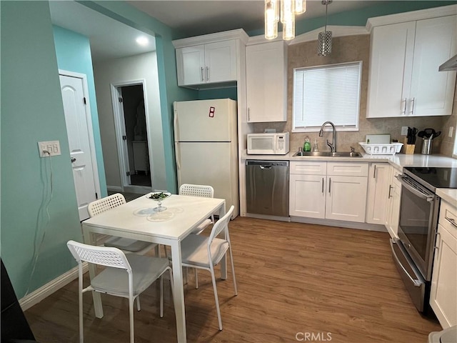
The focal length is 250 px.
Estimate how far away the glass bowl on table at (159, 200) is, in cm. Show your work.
Edges: (148, 195), (170, 195)
Actual size ≈ 17.3 cm
Size in pixels = 170 - 148 = 22 px
Distance = focal length * actual size / size in pixels = 250 * 17.3 / 22 = 196.6 cm
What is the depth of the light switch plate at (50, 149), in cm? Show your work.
Edges: (38, 149), (60, 147)
Actual size ≈ 18.0 cm
Size in pixels = sqrt((60 - 38)^2 + (149 - 147)^2) = 22 px
Distance = focal length * actual size / size in pixels = 250 * 18.0 / 22 = 204.5 cm
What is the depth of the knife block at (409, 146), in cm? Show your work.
Edges: (406, 136), (406, 154)
Actual size ≈ 21.7 cm
Size in pixels = 154 - 136 = 18 px
Distance = focal length * actual size / size in pixels = 250 * 21.7 / 18 = 301.4 cm
